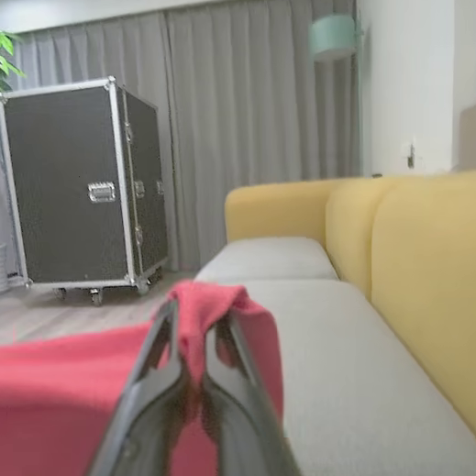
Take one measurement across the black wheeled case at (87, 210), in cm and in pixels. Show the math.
Real span ≈ 124.4 cm
Endpoints: (75, 84), (97, 299)
Apparent span = √((97 − 75)² + (299 − 84)²) = 216 px
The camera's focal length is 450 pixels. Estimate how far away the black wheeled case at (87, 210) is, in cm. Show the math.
Depth = focal length × real span / apparent span = 450 × 124.4 / 216 = 259.2 cm
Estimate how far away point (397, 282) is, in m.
1.130
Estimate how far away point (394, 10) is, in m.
2.185
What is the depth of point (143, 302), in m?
2.788
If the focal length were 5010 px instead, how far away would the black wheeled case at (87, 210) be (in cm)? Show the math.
Depth = focal length × real span / apparent span = 5010 × 124.4 / 216 = 2885.4 cm
